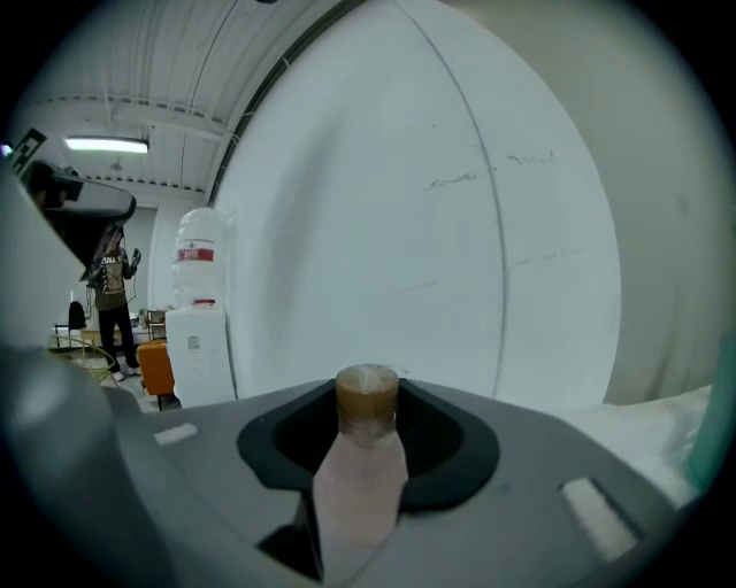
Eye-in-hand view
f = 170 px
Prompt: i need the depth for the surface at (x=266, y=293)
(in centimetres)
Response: 37.2 cm.

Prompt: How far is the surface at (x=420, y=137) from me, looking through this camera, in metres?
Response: 0.151 m.

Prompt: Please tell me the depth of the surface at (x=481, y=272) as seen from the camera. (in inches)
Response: 5.0 in.

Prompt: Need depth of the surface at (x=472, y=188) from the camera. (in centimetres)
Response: 12.6 cm.

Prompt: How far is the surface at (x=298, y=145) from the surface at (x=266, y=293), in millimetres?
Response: 360 mm.

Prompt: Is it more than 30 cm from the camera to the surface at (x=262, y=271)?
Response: Yes.

